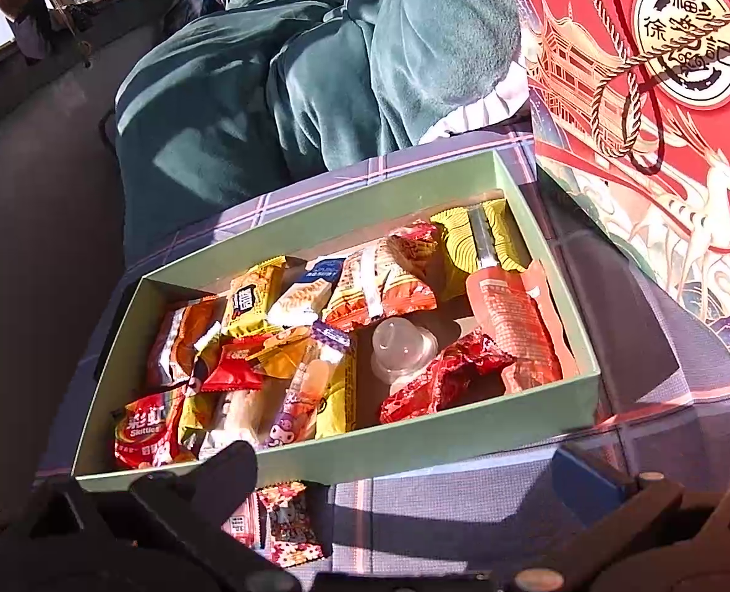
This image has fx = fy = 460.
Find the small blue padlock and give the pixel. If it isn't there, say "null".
null
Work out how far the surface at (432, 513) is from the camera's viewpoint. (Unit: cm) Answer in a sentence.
The image puts the surface at (432, 513) at a depth of 23.8 centimetres.
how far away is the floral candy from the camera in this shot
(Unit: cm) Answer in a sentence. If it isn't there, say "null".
The camera sees the floral candy at a depth of 25.1 centimetres.
